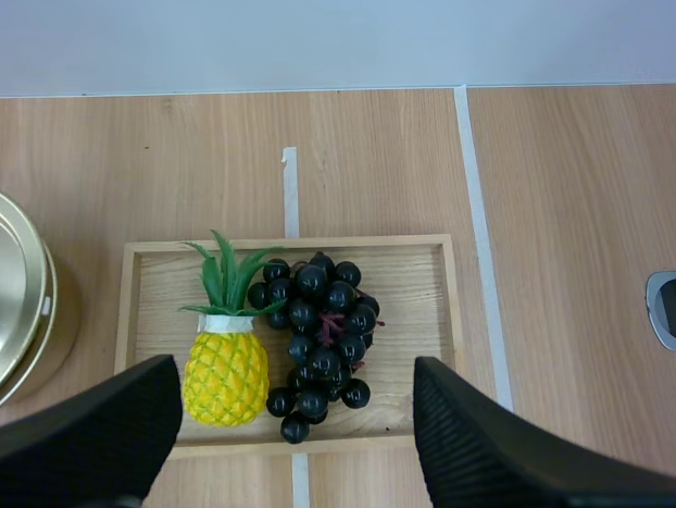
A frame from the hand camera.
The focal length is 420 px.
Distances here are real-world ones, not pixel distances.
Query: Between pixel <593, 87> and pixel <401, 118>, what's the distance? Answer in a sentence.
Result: Measured point to point, pixel <593, 87> and pixel <401, 118> are 19.4 cm apart.
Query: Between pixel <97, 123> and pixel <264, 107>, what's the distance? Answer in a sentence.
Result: Measured point to point, pixel <97, 123> and pixel <264, 107> are 15.3 cm apart.
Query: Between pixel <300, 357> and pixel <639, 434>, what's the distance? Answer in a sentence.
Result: Measured point to point, pixel <300, 357> and pixel <639, 434> are 28.1 cm apart.
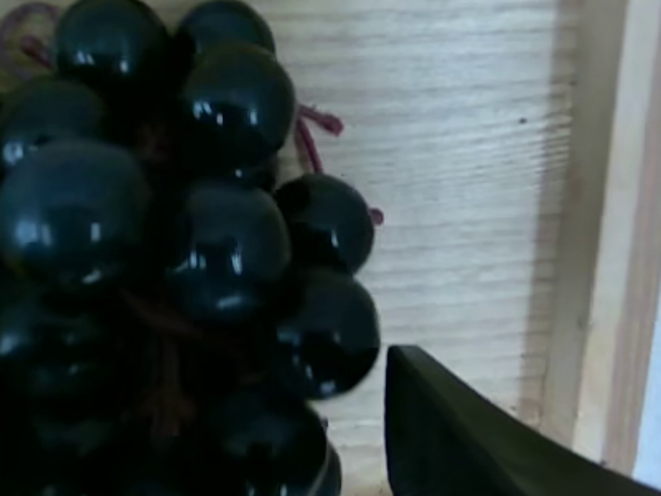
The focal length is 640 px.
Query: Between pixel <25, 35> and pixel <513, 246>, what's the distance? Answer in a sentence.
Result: Measured point to point, pixel <25, 35> and pixel <513, 246> are 12.1 cm apart.
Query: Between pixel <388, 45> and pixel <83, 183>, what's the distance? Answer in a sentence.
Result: Measured point to point, pixel <388, 45> and pixel <83, 183> are 8.3 cm apart.
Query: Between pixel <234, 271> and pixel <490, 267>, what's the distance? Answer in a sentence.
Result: Measured point to point, pixel <234, 271> and pixel <490, 267> are 9.4 cm apart.
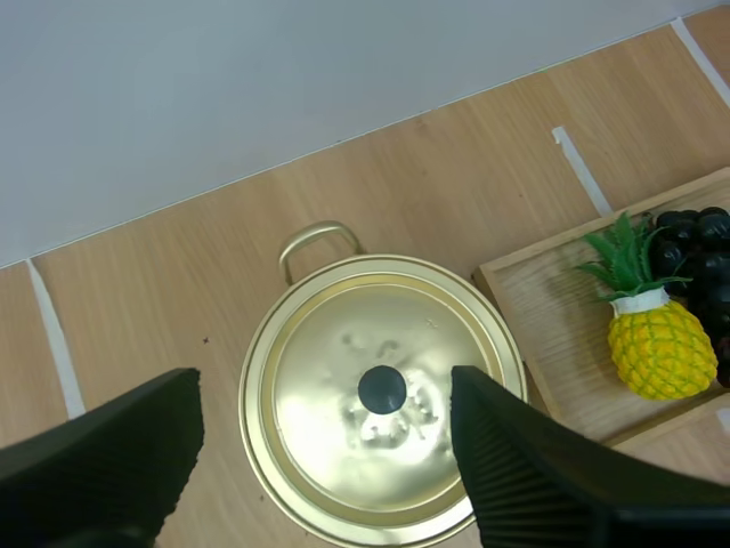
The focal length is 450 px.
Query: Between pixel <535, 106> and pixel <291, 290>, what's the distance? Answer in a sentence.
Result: Measured point to point, pixel <535, 106> and pixel <291, 290> are 28.3 cm apart.
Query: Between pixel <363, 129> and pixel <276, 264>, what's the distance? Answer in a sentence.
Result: Measured point to point, pixel <363, 129> and pixel <276, 264> are 13.8 cm apart.
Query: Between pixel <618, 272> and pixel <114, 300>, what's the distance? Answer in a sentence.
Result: Measured point to point, pixel <618, 272> and pixel <114, 300> are 37.8 cm apart.
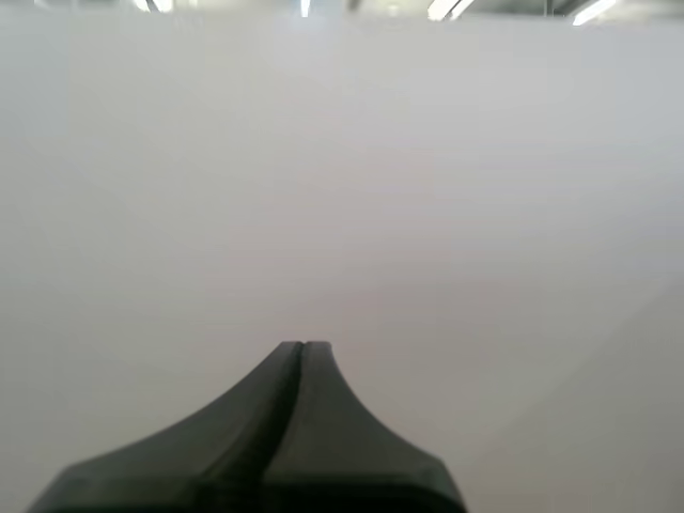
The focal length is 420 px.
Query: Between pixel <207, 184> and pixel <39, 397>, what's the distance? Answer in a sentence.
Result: Measured point to point, pixel <207, 184> and pixel <39, 397> are 29.4 cm apart.
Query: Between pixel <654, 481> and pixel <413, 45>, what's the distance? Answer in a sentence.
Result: Measured point to point, pixel <654, 481> and pixel <413, 45> are 65.6 cm apart.
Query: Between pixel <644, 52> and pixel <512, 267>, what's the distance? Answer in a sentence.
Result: Measured point to point, pixel <644, 52> and pixel <512, 267> are 30.0 cm apart.
